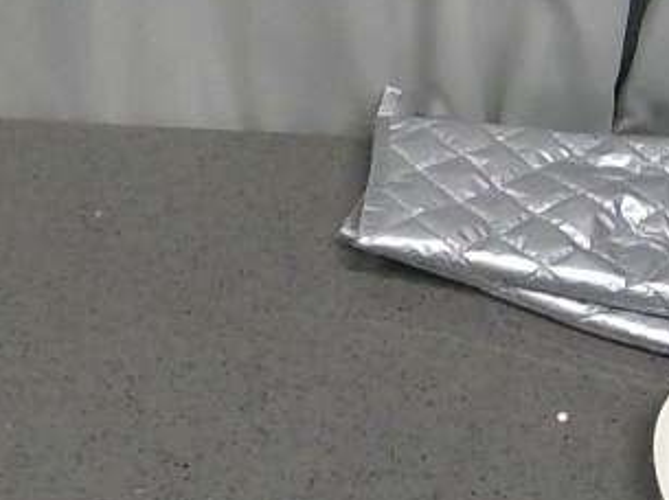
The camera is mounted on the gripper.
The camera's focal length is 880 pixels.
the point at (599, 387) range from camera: 49.3 cm
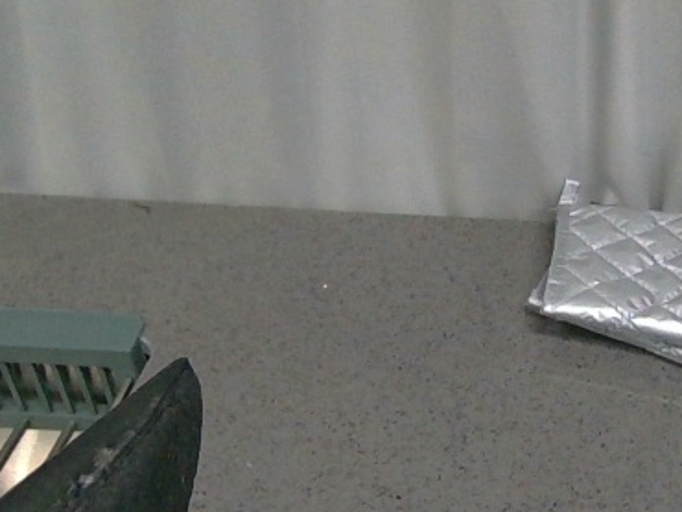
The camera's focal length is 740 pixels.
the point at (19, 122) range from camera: 68.0 cm
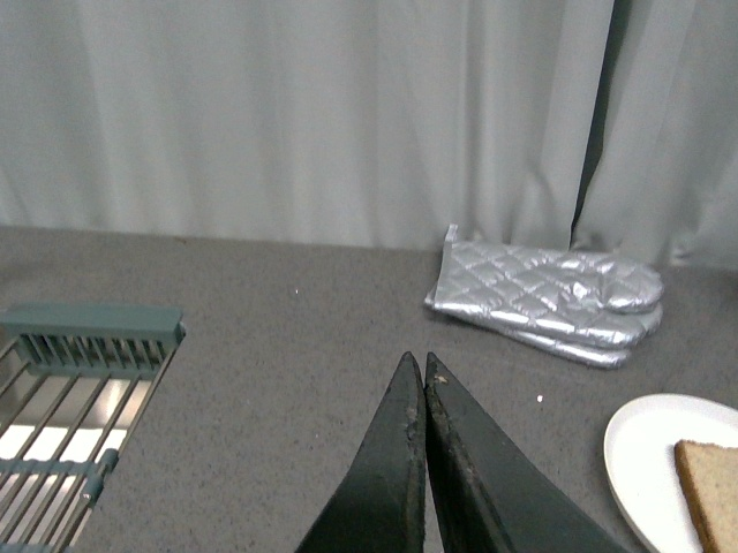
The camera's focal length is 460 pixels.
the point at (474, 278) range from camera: 54.0 cm
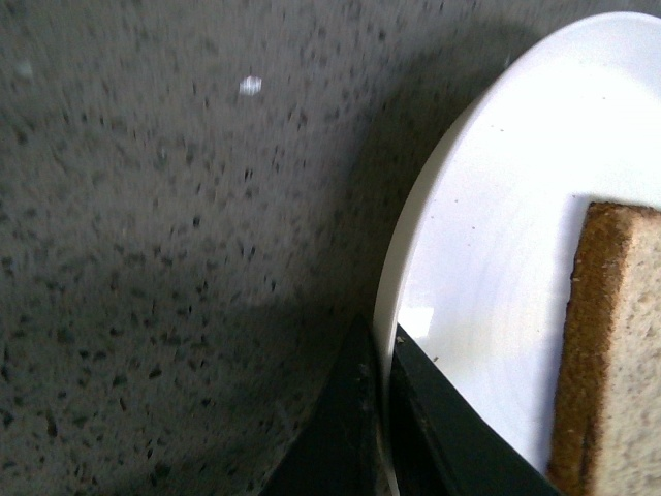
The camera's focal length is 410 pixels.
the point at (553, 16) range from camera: 15.7 cm
